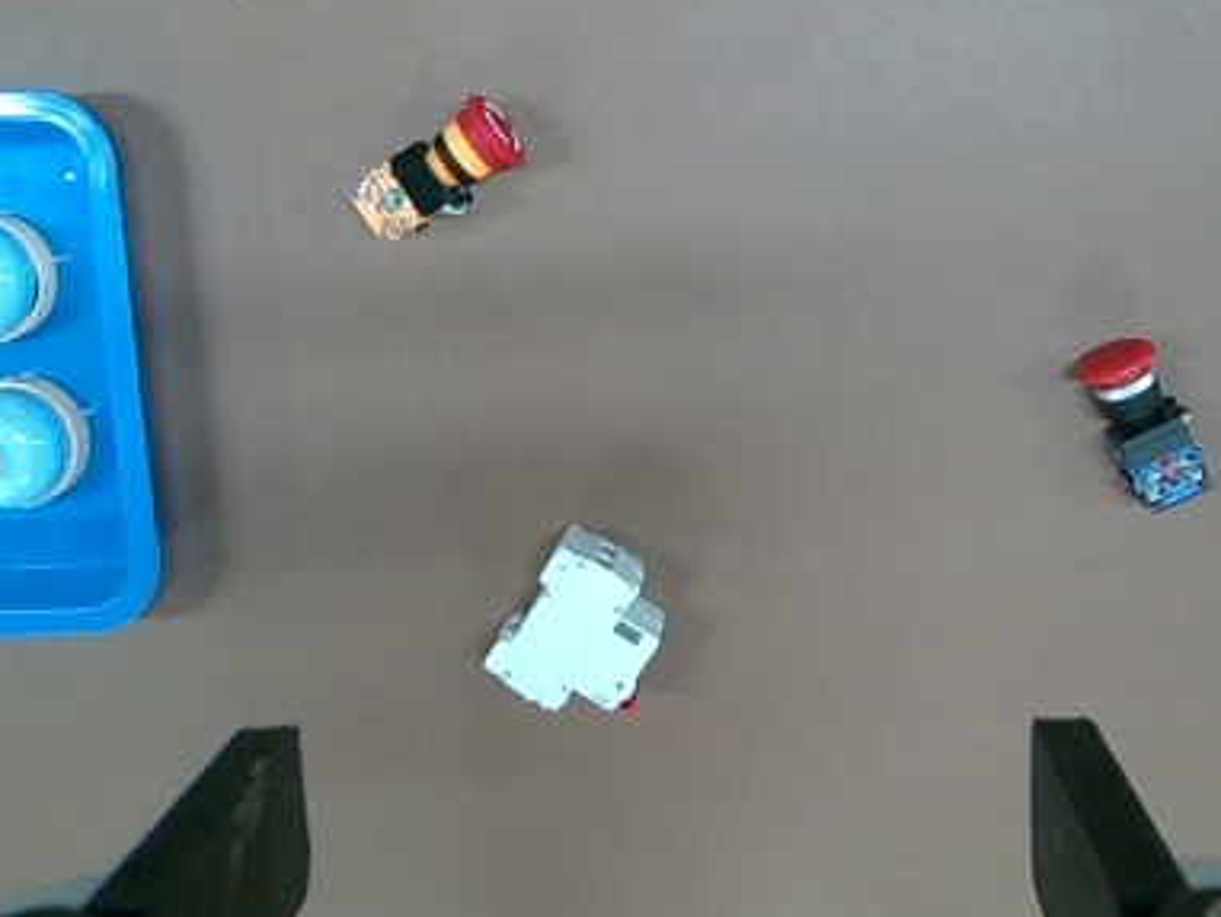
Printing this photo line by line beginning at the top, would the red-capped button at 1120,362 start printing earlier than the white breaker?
yes

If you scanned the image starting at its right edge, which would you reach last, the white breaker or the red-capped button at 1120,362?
the white breaker

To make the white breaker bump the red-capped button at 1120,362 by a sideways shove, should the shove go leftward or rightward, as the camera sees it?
rightward

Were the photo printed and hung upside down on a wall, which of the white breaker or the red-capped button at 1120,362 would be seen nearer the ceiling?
the white breaker

